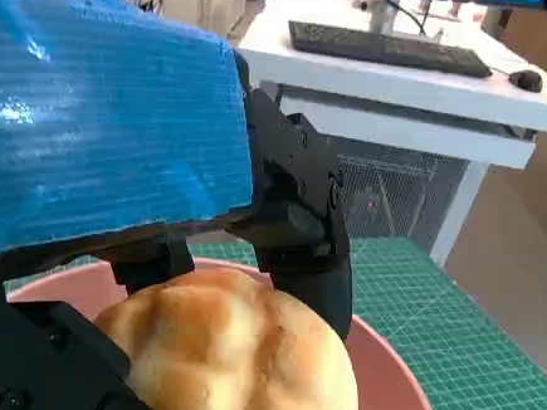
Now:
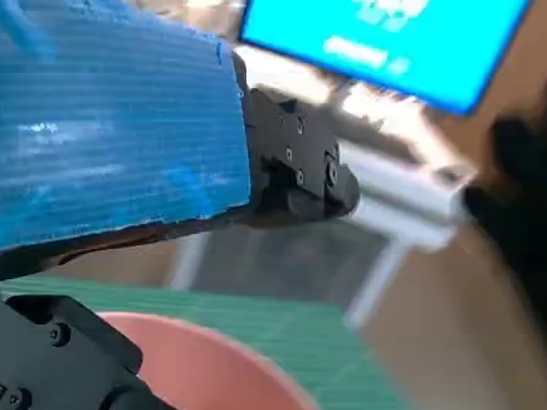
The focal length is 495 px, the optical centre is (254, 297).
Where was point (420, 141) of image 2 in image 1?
[484, 51]
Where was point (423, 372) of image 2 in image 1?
[521, 309]
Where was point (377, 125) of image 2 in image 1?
[435, 38]
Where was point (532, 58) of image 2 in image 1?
out of view
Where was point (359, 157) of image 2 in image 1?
[416, 79]
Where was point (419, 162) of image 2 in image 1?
[486, 74]
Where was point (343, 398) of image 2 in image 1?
[430, 334]
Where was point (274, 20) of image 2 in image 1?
out of view
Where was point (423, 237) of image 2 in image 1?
[503, 154]
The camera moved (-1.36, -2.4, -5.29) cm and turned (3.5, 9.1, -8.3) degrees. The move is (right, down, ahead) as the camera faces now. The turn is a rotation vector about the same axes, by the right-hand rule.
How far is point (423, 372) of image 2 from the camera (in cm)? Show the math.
Same point in image 1: (521, 309)
Lens distortion: small
Without the rotation = (521, 309) rotated by (-3.5, -9.1, 8.3) degrees = (422, 368)
Shift in y = 368 - 372 = -4 px, too small to triangulate
Depth by eye ~ 191.0 cm
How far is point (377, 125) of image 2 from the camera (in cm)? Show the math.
Same point in image 1: (435, 38)
Lens distortion: small
Without the rotation = (435, 38) rotated by (-3.5, -9.1, 8.3) degrees = (377, 107)
Shift in y = 107 - 125 = -18 px
Pixels from centre = 107 - 297 = -190 px
Depth = (focal length * move down - pixels from centre * move ahead) / shift = (495 * (-2.4) - (-190) * (-5.29)) / (-18) = (-1188 - 1005.1) / (-18) = -2193.1 / (-18) = 121.8 cm
